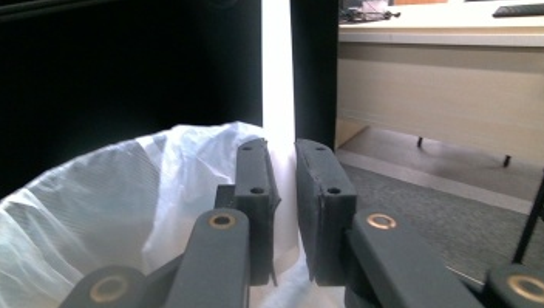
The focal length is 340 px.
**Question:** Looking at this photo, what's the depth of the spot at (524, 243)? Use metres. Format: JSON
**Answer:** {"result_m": 0.98}

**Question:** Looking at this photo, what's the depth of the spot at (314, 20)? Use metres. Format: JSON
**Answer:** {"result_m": 1.30}

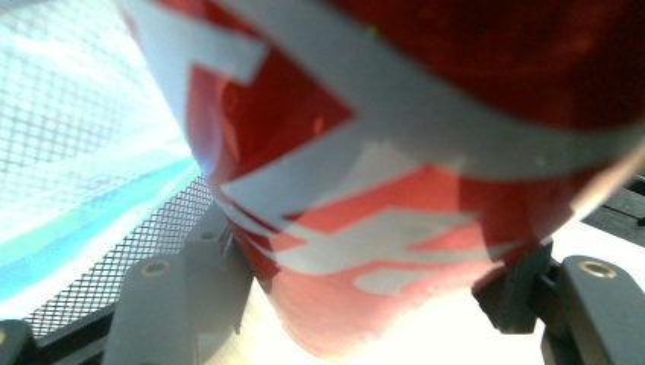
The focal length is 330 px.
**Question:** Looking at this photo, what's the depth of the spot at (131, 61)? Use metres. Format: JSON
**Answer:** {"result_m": 0.11}

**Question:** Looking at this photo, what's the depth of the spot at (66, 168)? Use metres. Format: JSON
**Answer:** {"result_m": 0.11}

